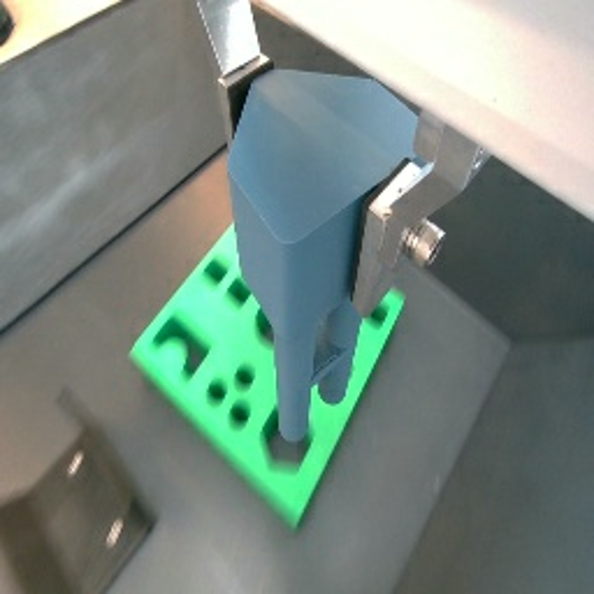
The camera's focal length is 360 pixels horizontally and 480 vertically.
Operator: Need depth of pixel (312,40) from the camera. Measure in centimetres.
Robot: 50.7 cm
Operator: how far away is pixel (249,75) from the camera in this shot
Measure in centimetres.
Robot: 14.3 cm
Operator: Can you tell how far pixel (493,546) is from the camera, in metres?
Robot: 0.320 m
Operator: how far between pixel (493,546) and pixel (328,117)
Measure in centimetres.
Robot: 33.2 cm
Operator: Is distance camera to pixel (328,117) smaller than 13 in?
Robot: yes
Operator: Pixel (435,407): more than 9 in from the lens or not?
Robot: yes
